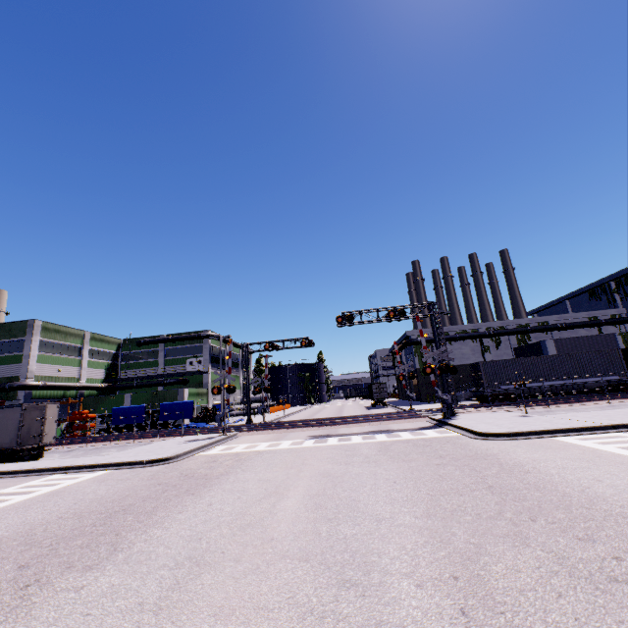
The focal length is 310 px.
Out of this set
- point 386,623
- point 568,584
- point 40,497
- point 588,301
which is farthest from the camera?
point 588,301

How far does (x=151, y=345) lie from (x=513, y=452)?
56.4 m

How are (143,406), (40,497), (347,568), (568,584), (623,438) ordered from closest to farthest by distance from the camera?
(568,584) < (347,568) < (40,497) < (623,438) < (143,406)

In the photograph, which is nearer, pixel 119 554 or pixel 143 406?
pixel 119 554

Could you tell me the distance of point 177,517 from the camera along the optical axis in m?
7.86

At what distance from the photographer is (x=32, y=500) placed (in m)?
10.8

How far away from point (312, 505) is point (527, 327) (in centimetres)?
4892

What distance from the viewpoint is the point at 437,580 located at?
4.40m

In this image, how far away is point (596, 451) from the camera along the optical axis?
10555 millimetres

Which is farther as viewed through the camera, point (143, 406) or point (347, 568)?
point (143, 406)

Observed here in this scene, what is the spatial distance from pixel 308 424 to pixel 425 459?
1727cm

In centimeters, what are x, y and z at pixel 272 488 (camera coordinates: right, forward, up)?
(-129, 970, -538)

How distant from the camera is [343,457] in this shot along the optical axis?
43.5ft

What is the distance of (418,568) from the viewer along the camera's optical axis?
15.5 ft

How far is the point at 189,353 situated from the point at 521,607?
55822mm

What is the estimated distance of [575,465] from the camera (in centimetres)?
921

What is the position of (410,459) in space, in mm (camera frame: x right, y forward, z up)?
(3641, 11828, -5489)

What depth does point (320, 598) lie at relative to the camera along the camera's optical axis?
425cm

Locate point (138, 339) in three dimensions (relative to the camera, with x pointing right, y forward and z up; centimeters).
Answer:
(-3103, 5562, -443)

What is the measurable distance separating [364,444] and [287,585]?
12030 mm

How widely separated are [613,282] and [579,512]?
57.2 metres

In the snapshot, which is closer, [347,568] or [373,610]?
[373,610]

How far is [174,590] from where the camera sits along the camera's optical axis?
15.5 feet
